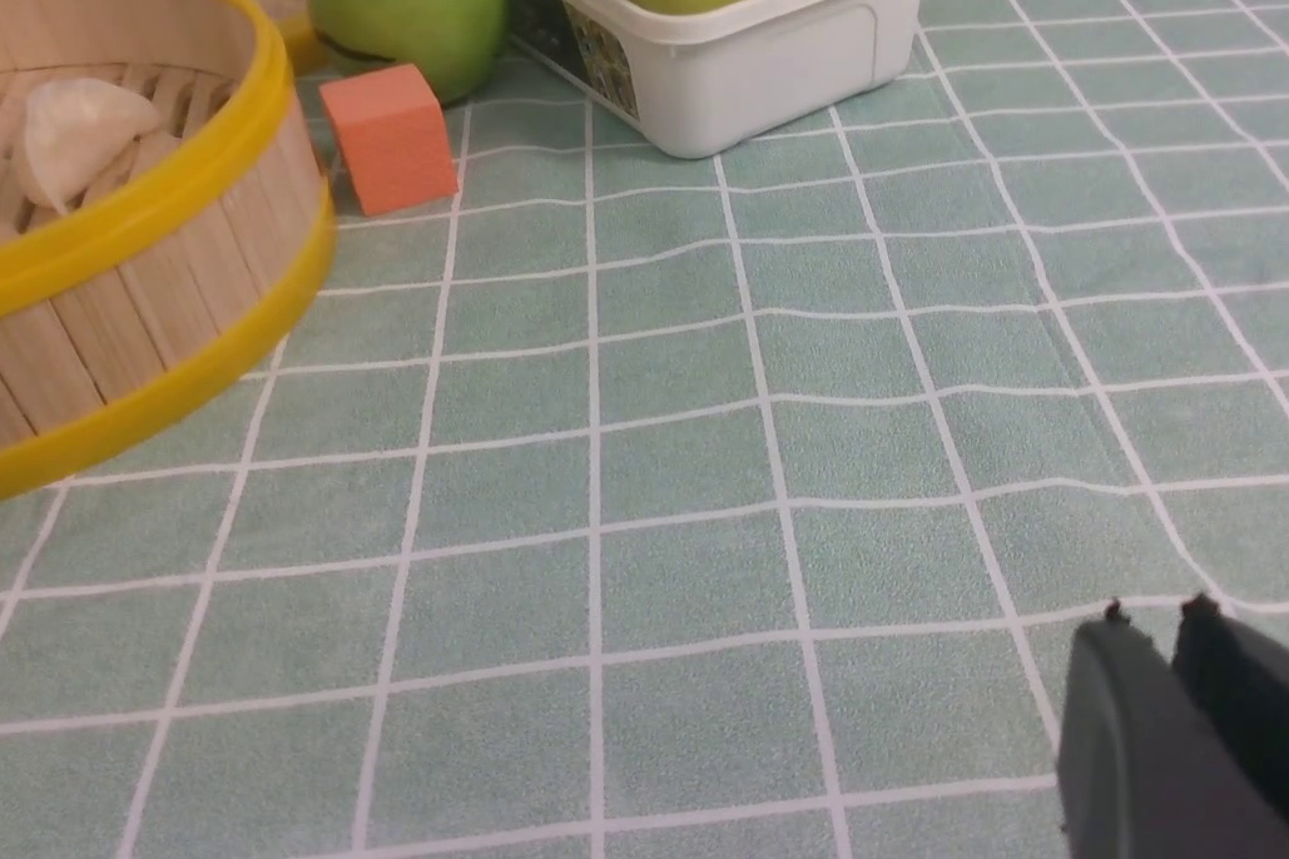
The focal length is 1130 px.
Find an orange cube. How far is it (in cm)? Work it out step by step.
Position in the image: (388, 135)
Edge pixels: (373, 72), (409, 205)
Size in pixels = sqrt((409 - 373)^2 + (205 - 72)^2) = 138 px
Actual size: about 4.5 cm
Depth = focal length * actual size / size in pixels = 1130 * 4.5 / 138 = 36.8 cm
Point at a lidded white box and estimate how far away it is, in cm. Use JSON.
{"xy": [748, 63], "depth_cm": 39.0}
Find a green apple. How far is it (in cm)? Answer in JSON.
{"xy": [410, 15], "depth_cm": 40.3}
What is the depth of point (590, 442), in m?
0.311
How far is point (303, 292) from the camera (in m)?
0.358
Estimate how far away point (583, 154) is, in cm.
42.3
